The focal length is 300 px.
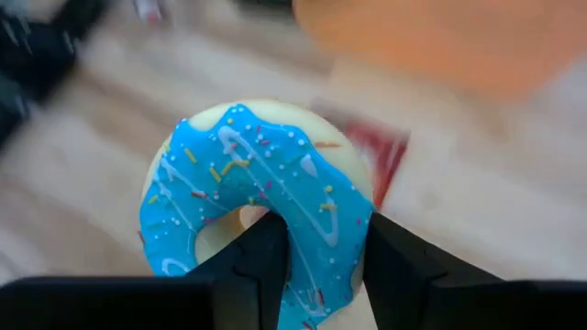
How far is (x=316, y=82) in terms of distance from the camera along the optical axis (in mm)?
338

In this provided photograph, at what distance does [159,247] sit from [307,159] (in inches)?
2.30

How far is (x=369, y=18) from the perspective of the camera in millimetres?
347

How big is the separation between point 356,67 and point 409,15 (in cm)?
8.8

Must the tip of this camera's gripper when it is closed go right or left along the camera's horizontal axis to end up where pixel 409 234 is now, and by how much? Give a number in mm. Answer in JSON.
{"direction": "right", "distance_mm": 20}

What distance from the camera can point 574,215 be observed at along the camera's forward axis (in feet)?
0.819

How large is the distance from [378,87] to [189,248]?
0.280m

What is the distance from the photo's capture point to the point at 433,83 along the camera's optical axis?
1.014ft

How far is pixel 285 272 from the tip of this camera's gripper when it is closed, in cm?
2.5

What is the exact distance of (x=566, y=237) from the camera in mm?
246

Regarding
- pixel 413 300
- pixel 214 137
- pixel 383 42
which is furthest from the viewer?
pixel 383 42

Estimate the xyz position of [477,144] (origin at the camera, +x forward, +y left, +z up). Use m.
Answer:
(0.282, -0.175, 0.021)

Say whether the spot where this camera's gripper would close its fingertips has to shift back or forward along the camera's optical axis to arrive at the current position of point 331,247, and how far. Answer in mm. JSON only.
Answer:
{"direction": "back", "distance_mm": 23}

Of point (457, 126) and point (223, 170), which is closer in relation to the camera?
point (223, 170)

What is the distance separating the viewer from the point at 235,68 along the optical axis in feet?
1.203

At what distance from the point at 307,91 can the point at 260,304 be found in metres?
0.298

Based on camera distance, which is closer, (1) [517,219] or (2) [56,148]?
(1) [517,219]

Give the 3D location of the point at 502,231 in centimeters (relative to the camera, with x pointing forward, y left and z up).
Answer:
(25.7, -18.1, -5.6)

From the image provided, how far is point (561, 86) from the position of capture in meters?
0.282

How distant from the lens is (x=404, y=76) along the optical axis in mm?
318

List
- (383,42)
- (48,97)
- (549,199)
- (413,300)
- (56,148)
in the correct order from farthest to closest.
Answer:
(48,97)
(56,148)
(383,42)
(549,199)
(413,300)

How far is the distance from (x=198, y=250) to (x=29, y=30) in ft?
1.667

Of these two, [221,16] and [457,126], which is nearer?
[457,126]

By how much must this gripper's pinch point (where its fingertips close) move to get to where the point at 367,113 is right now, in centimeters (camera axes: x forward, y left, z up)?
(20.5, -6.7, 7.5)

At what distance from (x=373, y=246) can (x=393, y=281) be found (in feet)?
0.043

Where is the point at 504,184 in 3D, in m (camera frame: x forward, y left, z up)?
(0.267, -0.191, -0.017)

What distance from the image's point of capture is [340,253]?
0.086 meters
